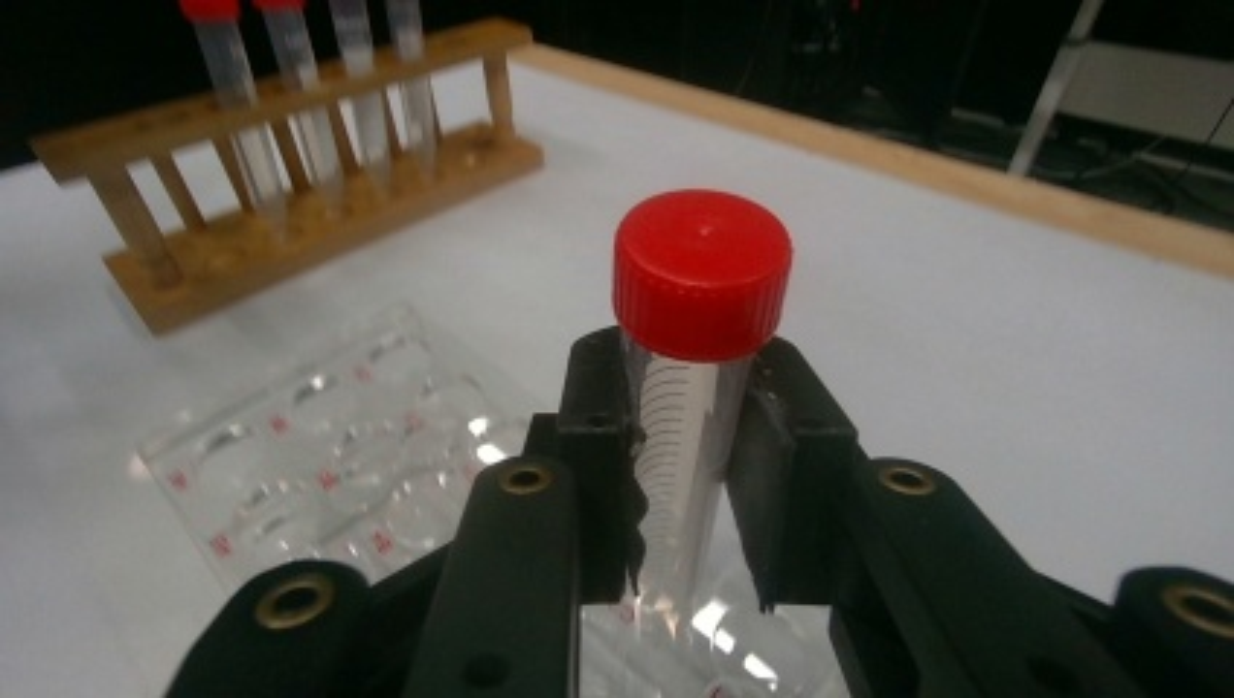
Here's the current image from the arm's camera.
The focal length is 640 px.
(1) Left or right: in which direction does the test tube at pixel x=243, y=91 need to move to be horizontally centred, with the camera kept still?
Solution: right
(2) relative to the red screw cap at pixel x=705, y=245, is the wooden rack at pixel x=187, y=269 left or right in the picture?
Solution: left
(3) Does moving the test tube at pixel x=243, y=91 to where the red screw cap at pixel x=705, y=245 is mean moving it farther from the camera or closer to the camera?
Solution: closer
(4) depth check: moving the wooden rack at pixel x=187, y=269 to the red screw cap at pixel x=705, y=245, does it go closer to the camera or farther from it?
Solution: closer
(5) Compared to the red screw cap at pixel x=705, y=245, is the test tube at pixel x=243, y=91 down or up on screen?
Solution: up
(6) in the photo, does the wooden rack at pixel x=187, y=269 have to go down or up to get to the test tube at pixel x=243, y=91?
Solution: up
